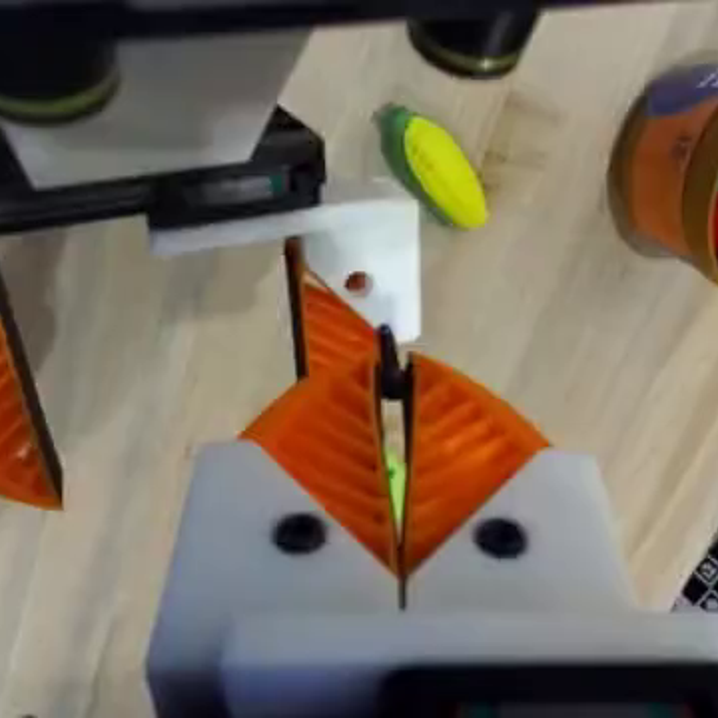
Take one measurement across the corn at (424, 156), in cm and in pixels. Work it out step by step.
Physical span ≈ 9.0 cm
Endpoints: (383, 108), (483, 225)
Span in pixels = √((483 - 383)² + (225 - 108)²) = 154 px
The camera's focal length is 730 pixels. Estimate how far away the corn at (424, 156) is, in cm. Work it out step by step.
Distance from the camera = focal length · physical span / span in pixels = 730 · 9.0 / 154 = 42.7 cm
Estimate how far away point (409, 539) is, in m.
0.15
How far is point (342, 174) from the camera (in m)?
0.41
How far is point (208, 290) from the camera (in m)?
0.41
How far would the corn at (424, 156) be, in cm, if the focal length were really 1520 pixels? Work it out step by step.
Distance from the camera = focal length · physical span / span in pixels = 1520 · 9.0 / 154 = 88.8 cm
